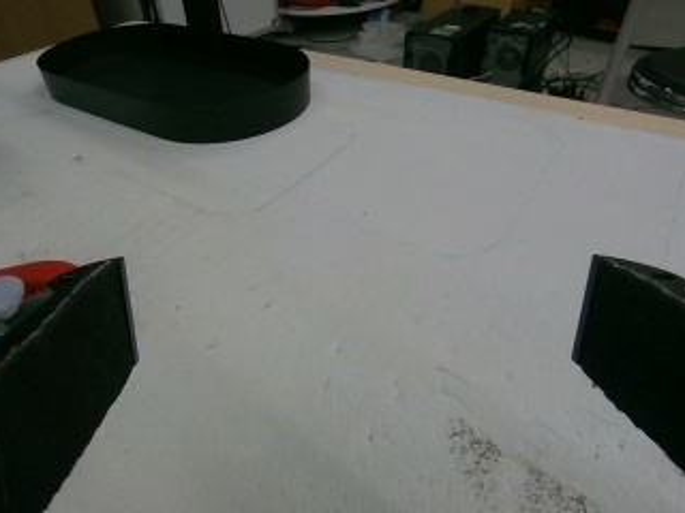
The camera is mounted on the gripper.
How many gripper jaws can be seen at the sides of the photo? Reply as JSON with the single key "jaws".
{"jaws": 2}

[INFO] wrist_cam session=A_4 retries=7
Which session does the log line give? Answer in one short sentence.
The session is A_4.

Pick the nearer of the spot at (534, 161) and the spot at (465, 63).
spot at (534, 161)

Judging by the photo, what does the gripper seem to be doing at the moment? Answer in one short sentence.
It seems to be held open over a white surface, with nothing between its jaws.

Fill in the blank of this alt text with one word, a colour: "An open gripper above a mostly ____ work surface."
White

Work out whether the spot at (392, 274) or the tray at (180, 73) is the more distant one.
tray at (180, 73)

